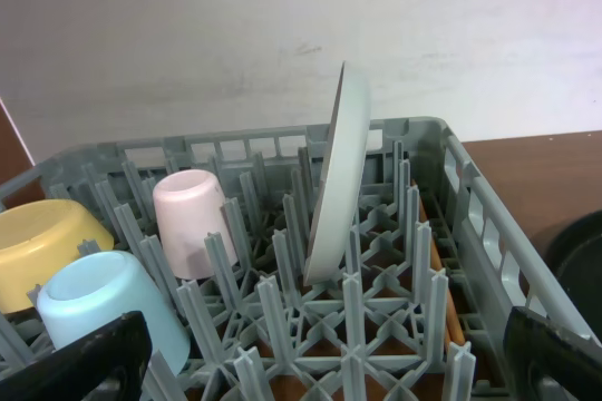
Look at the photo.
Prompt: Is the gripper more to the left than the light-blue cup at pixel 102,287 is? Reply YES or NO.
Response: NO

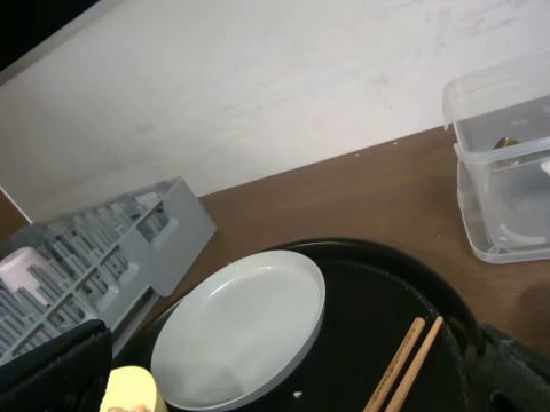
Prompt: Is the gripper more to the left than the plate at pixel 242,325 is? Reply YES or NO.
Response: NO

